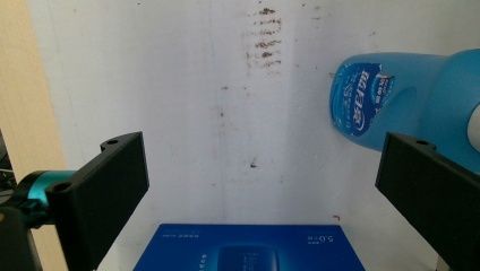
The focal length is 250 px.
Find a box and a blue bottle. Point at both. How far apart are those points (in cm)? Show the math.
Box: at (189, 246), depth: about 29.2 cm
Blue bottle: at (405, 93), depth: about 15.5 cm
Gap across the image: about 23.0 cm
Depth gap = 29.2 - 15.5 = 13.7 cm
Total distance = sqrt(gap across the image^2 + depth gap^2) = sqrt(23.0^2 + 13.7^2) = 26.8 cm
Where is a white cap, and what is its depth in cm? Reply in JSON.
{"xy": [472, 138], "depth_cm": 11.7}
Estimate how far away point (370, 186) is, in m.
0.317
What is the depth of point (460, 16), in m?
0.264
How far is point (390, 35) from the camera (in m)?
0.270
